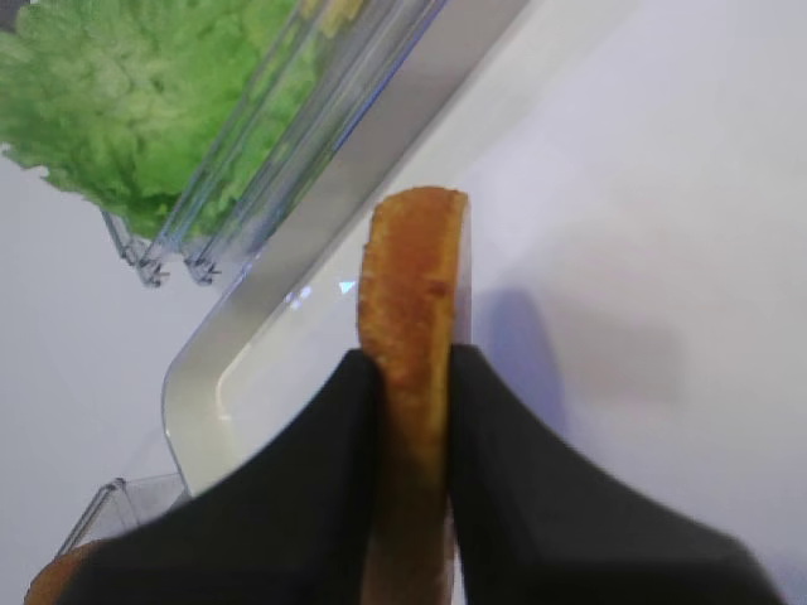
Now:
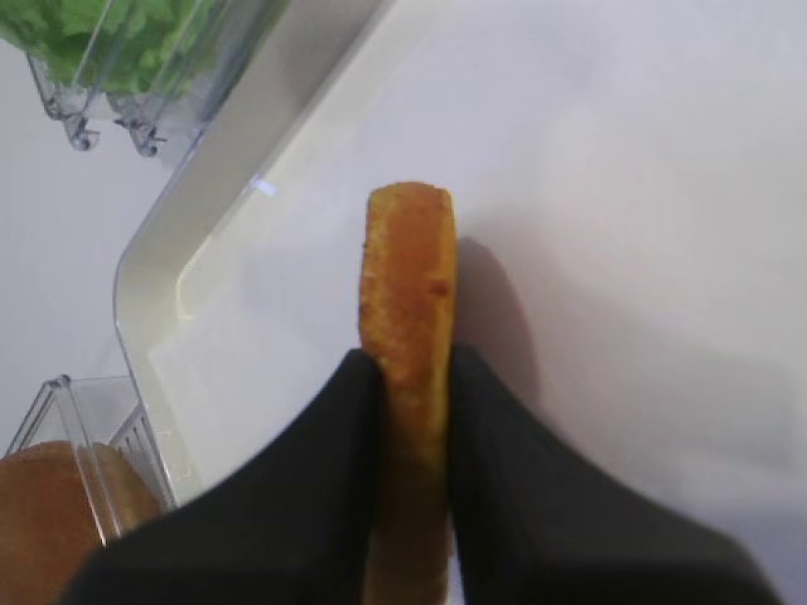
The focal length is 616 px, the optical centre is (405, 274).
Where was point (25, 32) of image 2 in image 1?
[109, 196]
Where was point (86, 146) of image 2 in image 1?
[157, 285]
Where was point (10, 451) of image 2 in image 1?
[62, 551]
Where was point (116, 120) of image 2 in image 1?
[184, 260]
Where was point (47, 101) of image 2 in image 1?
[122, 247]
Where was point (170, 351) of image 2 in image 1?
[213, 448]
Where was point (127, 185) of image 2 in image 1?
[165, 297]
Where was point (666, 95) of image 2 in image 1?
[637, 244]
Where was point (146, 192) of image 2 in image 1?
[184, 303]
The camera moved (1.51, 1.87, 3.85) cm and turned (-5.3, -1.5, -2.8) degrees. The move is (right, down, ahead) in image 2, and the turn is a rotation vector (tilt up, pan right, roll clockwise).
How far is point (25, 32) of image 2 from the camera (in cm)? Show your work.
In image 1: (109, 196)
Lens distortion: small
With the camera's turn undone = (109, 196) rotated by (5.3, 1.5, 2.8) degrees = (129, 124)
Parallax in x = 129 − 25 = 104 px
Pixels from centre = 129 − 405 = -276 px
Depth = (focal length × move right − pixels from centre × move ahead) ÷ parallax = (616 × 1.51 − (-276) × 3.85) ÷ 104 = (930.16 − (-1062.6)) ÷ 104 = 1992.76 ÷ 104 = 19.2 cm
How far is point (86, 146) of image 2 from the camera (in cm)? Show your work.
In image 1: (157, 285)
Lens distortion: small
With the camera's turn undone = (157, 285) rotated by (5.3, 1.5, 2.8) degrees = (176, 216)
Parallax in x = 176 − 86 = 90 px
Pixels from centre = 176 − 405 = -229 px
Depth = (focal length × move right − pixels from centre × move ahead) ÷ parallax = (616 × 1.51 − (-229) × 3.85) ÷ 90 = (930.16 − (-881.65)) ÷ 90 = 1811.81 ÷ 90 = 20.1 cm
